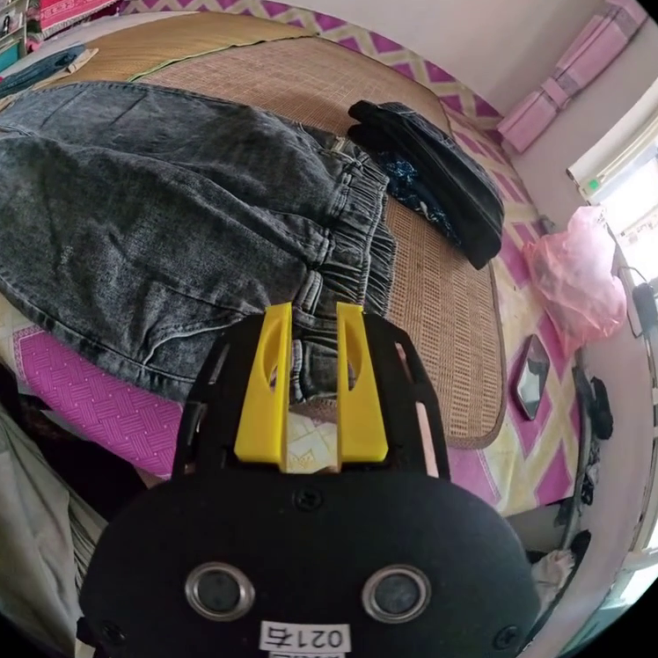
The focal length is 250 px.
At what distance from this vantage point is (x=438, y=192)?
0.487 meters

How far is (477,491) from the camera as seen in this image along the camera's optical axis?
382 millimetres

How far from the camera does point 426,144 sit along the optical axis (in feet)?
1.556

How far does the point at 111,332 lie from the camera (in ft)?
0.735

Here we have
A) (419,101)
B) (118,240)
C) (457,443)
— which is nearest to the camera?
(118,240)

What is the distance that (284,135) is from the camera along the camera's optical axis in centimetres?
38.7

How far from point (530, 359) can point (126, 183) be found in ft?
2.998

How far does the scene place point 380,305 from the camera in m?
0.380

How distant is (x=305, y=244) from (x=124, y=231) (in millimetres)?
258

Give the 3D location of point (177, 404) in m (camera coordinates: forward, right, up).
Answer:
(0.255, -0.176, -0.091)

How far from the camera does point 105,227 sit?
0.242m

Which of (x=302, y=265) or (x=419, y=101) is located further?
(x=419, y=101)

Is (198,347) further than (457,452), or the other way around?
(457,452)

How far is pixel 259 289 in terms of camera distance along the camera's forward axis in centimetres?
31.0

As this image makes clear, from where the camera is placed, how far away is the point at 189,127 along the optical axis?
14.18 inches

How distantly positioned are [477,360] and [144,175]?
25.33 inches

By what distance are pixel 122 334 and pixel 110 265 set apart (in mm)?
101

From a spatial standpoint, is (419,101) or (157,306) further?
(419,101)

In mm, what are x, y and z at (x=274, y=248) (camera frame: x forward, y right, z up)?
(317, -73, 107)

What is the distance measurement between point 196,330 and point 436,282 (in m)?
0.429

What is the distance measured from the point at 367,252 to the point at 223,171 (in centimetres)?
27.1

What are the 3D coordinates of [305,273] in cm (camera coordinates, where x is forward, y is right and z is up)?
(33.1, -3.1, 7.5)

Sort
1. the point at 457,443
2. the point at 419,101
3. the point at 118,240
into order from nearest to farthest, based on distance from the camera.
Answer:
the point at 118,240 < the point at 457,443 < the point at 419,101
